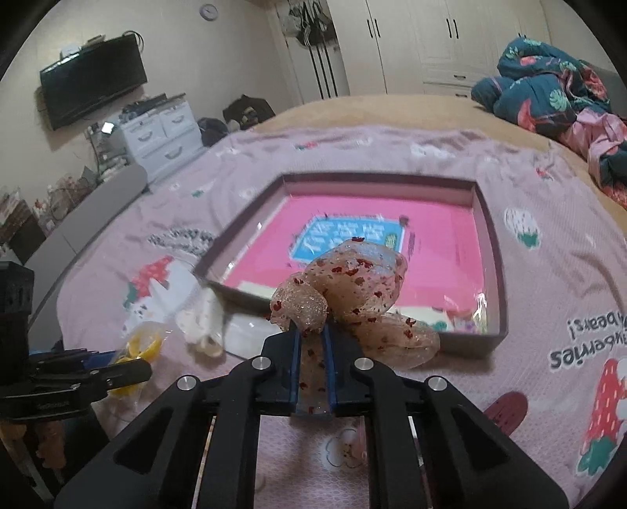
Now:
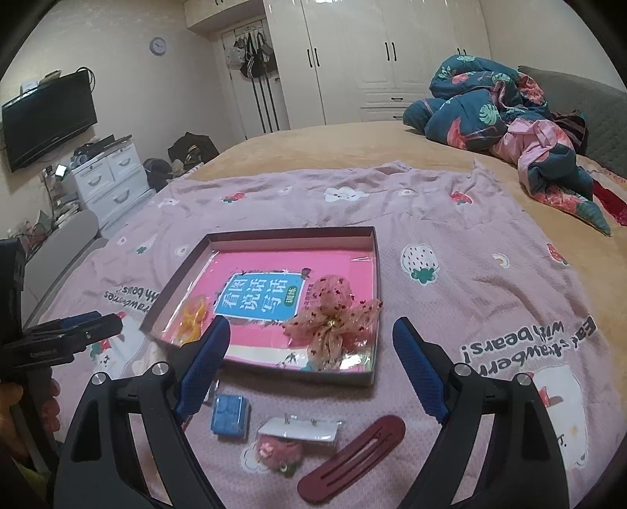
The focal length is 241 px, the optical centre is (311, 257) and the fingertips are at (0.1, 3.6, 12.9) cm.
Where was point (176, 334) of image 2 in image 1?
[241, 280]
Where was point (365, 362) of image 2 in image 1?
[482, 325]
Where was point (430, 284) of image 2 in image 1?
[535, 250]
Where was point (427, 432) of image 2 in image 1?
[542, 413]
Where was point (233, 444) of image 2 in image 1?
[311, 430]
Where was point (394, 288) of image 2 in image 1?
[502, 248]
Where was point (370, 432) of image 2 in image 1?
[492, 413]
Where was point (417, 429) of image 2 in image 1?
[534, 410]
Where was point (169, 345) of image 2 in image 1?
[231, 292]
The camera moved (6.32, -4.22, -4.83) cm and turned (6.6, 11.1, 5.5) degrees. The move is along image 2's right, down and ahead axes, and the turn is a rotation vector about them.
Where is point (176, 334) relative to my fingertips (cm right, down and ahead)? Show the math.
Match in image 1: (241, 280)
Lens distortion: too large to triangulate
Depth by eye ≈ 28.5 cm
Right of the camera ≈ -18.8 cm
Down from the camera ≈ 10.8 cm
From the fingertips = (right, down, depth) - fingertips = (-18.8, 10.8, 28.5) - (0.1, 3.6, 12.9) = (-18.9, 7.2, 15.6) cm
Would the fingertips close on that exact spot? no
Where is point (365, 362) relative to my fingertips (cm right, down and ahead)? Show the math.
Match in image 1: (482, 325)
Lens distortion: too large to triangulate
Depth by eye ≈ 22.9 cm
Right of the camera ≈ 5.6 cm
Down from the camera ≈ 10.9 cm
From the fingertips = (right, down, depth) - fingertips = (5.6, 10.9, 22.9) - (0.1, 3.6, 12.9) = (5.5, 7.3, 10.0) cm
Would the fingertips close on that exact spot? no
